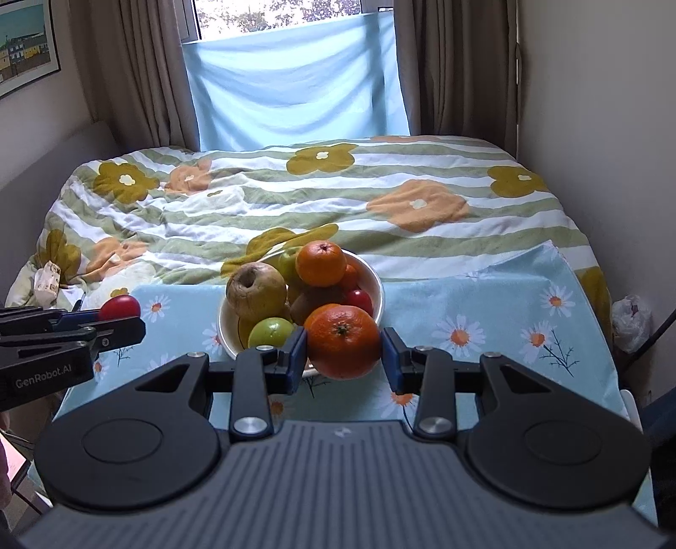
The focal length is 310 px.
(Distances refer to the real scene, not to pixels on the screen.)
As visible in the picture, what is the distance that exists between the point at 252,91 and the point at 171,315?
55.68 inches

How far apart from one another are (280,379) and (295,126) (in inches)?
64.40

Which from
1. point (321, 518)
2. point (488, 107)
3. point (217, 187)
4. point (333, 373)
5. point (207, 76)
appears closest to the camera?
point (321, 518)

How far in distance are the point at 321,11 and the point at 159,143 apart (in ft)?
3.60

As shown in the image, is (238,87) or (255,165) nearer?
(255,165)

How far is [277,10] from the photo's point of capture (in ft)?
3.86

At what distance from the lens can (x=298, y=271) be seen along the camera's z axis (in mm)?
358

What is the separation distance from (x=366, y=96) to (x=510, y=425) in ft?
5.40

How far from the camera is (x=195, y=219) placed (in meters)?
0.98

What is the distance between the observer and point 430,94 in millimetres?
1308

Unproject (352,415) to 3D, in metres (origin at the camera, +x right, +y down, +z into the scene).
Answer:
(0.011, 0.154, 0.283)

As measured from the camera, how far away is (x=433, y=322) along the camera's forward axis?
1.172 feet

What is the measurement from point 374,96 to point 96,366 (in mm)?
1577

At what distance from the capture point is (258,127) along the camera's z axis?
155.0 centimetres

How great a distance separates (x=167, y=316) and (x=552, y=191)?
1.31 metres

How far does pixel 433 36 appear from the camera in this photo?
3.562ft

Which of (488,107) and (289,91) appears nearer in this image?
(488,107)

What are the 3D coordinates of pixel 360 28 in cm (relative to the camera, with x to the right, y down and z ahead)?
(9.1, -110.6, 121.4)

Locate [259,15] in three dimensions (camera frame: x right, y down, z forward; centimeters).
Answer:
(-40.9, -122.2, 118.9)

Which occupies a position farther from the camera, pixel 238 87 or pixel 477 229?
pixel 238 87

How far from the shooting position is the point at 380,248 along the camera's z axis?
2.471ft

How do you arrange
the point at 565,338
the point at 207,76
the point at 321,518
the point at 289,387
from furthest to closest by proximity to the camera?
the point at 207,76, the point at 565,338, the point at 289,387, the point at 321,518

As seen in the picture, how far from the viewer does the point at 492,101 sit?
1.22 m
